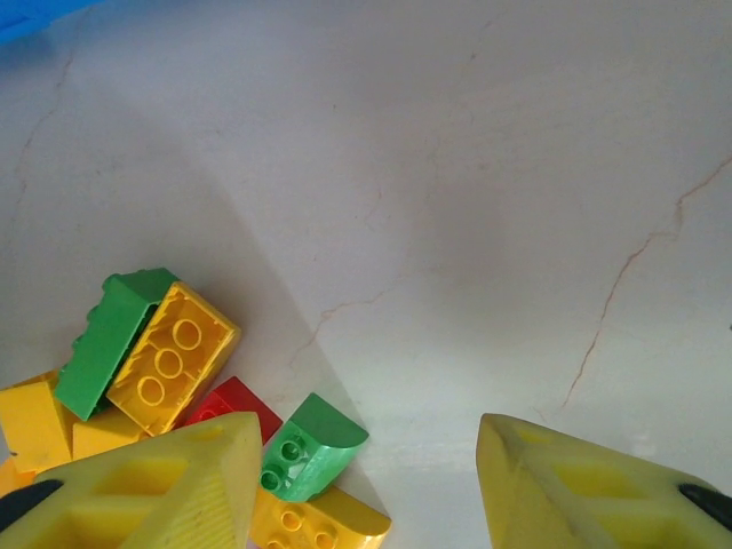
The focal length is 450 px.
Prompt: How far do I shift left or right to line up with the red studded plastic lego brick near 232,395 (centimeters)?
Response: Left: 5.9 cm

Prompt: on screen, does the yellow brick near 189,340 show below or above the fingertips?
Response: Above

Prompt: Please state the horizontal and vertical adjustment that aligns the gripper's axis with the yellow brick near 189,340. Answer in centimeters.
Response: Left: 7.4 cm and down: 3.5 cm

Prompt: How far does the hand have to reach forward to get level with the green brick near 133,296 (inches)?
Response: 3.3 in

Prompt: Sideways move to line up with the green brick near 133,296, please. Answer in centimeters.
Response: Left: 9.3 cm

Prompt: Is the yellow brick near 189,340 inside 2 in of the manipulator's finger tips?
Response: No

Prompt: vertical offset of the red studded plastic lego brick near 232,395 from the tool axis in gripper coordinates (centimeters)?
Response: Down: 6.1 cm

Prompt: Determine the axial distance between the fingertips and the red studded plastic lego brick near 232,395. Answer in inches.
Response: 3.1 in

